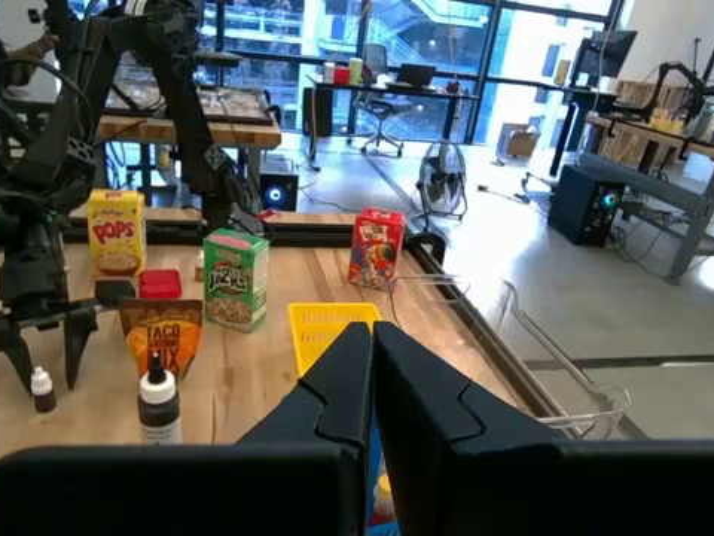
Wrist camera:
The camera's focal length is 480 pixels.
1. I wonder if point (243, 337) is further away from the camera than point (408, 145). Return a boolean.
False
2. Is point (464, 29) farther from the camera than point (386, 362), or is it the other way around? Answer in a sentence.
Point (464, 29) is further away.
3. Between point (543, 154) and point (634, 344), which is further from where the shot was taken? Tell me briefly.
Point (543, 154), by depth.
4. Taking depth into account, what's the distance between point (634, 344) and point (543, 154)? Answer in a sentence.
The distance is about 2.98 metres.
5. Say the depth of point (606, 374). Tell me briefly.
Around 2.06 metres.
6. Give me the direct distance from point (606, 374) to point (464, 29). Answer in a sentence.
My estimate is 3.32 metres.
7. Could you tell me how far apart point (243, 337) and point (386, 362) really are? Tell me briefly.
Just about 0.56 metres.
